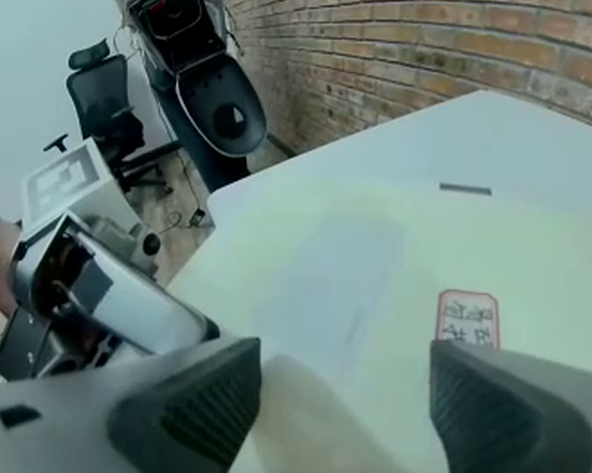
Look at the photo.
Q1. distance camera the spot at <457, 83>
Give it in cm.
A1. 51.3

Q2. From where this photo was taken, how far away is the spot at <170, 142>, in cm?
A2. 232.4

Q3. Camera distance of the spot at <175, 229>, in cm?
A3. 166.2

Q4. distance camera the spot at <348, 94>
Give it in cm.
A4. 93.9

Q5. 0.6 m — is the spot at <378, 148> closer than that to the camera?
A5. yes

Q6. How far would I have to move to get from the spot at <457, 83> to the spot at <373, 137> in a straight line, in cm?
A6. 37.2

